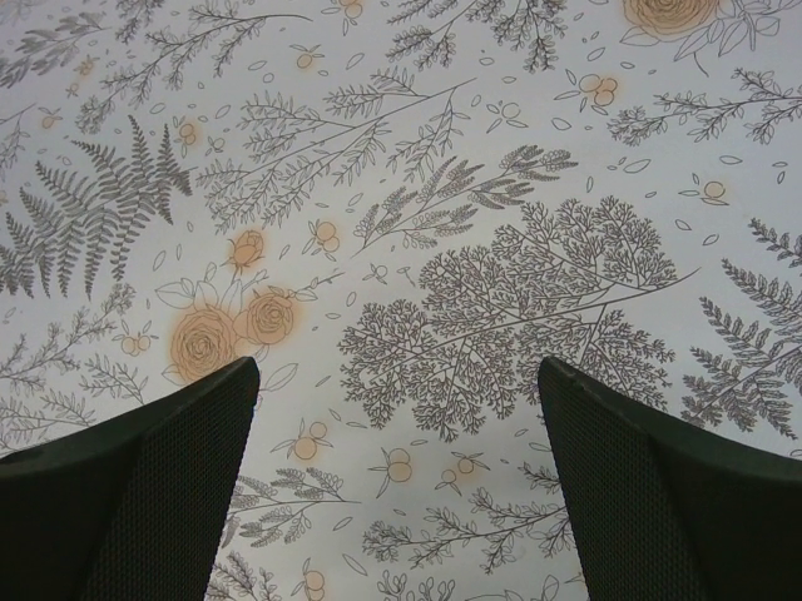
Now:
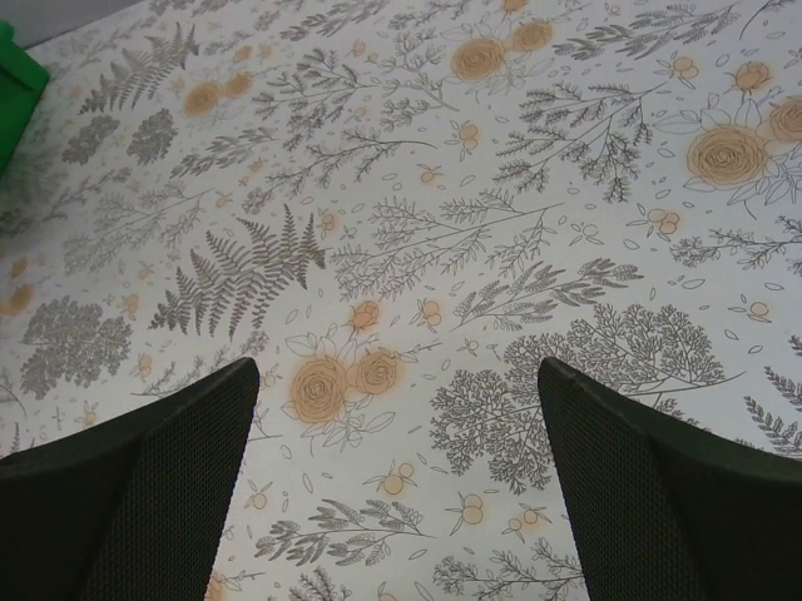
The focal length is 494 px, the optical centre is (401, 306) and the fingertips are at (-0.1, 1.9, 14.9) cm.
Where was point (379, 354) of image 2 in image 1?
[270, 295]
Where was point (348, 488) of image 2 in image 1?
[254, 459]
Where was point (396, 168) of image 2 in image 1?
[264, 53]
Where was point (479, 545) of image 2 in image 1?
[410, 504]
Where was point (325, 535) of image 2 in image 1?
[234, 515]
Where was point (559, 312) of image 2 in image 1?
[480, 218]
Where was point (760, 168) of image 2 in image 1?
[712, 8]
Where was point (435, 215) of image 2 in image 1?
[319, 111]
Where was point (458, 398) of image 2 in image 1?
[370, 337]
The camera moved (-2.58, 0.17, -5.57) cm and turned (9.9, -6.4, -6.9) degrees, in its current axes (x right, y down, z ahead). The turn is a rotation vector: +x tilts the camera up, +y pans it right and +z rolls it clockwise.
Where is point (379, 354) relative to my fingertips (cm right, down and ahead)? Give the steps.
Match in image 1: (270, 295)
Lens distortion: small
Corrected for the turn = (270, 295) rotated by (-9.9, 6.4, 6.9) degrees = (324, 368)
Disparity in x = 324 - 379 = -55 px
Pixels from centre = 324 - 401 = -77 px
Depth = (focal length * move right - pixels from centre * move ahead) / disparity = (494 * (-2.58) - (-77) * (-5.57)) / (-55) = (-1274.52 - 428.89) / (-55) = -1703.41 / (-55) = 31.0 cm
Right of the camera = (x - centre x) * depth / focal length = (379 - 401) * 31.0 / 494 = -1.4 cm
Down from the camera = (y - centre y) * depth / focal length = (354 - 306) * 31.0 / 494 = 3.0 cm
Offset = (right, down, depth) - fingertips = (-1.4, 3.0, 31.0) - (-0.1, 1.9, 14.9) = (-1.3, 1.1, 16.1) cm
Between the fingers? no
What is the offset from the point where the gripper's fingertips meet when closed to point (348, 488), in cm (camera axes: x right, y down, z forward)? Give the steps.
Match in image 1: (254, 459)
Lens distortion: small
Corrected for the turn = (254, 459) rotated by (-9.9, 6.4, 6.9) degrees = (281, 536)
Disparity in x = 281 - 348 = -67 px
Pixels from centre = 281 - 401 = -120 px
Depth = (focal length * move right - pixels from centre * move ahead) / disparity = (494 * (-2.58) - (-120) * (-5.57)) / (-67) = (-1274.52 - 668.4) / (-67) = -1942.92 / (-67) = 29.0 cm
Right of the camera = (x - centre x) * depth / focal length = (348 - 401) * 29.0 / 494 = -3.1 cm
Down from the camera = (y - centre y) * depth / focal length = (488 - 306) * 29.0 / 494 = 10.7 cm
Offset = (right, down, depth) - fingertips = (-3.1, 10.7, 29.0) - (-0.1, 1.9, 14.9) = (-3.0, 8.8, 14.1) cm
Between the fingers? no
